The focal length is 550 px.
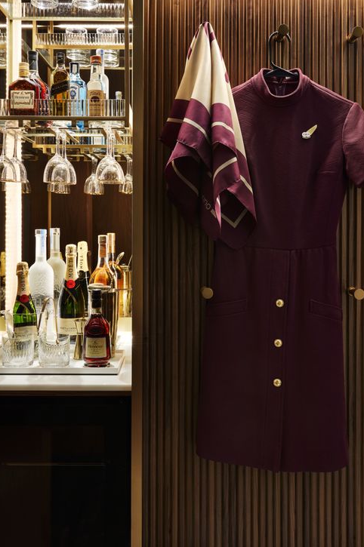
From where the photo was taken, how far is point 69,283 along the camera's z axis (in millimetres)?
1911

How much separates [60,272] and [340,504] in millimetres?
1252

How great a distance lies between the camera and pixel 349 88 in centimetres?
180

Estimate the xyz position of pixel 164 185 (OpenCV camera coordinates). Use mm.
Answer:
(-60, -297, 1813)

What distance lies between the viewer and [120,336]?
6.84 feet

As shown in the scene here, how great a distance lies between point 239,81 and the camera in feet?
5.86

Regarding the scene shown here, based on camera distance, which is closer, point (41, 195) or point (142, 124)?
point (142, 124)

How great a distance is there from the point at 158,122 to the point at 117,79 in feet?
0.87

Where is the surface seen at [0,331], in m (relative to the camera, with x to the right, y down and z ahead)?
(-0.68, 0.22, 2.08)

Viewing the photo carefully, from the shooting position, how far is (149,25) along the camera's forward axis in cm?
177

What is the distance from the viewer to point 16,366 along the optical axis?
1.77 metres

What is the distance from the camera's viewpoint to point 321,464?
175 centimetres

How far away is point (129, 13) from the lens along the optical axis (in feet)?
5.80

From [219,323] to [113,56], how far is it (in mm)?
1010

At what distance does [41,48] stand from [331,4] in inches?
40.9

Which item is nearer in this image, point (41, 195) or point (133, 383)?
point (133, 383)

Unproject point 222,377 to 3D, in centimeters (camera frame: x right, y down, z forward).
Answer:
(13, 33, 176)

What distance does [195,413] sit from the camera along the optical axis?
6.13 feet

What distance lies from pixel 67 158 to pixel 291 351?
1.03 meters

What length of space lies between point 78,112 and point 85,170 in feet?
1.08
